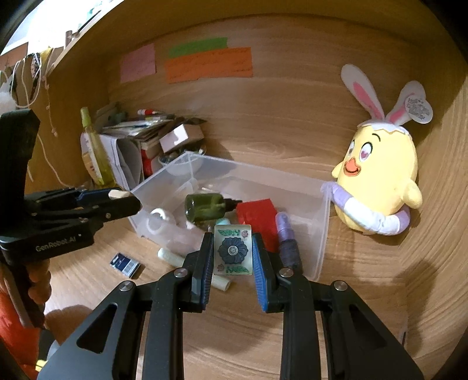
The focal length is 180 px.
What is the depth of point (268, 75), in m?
0.280
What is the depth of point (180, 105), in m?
0.382
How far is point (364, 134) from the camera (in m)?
0.199
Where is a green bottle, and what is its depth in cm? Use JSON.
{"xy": [208, 206], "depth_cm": 26.0}
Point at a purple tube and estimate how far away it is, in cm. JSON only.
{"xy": [290, 255], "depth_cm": 19.6}
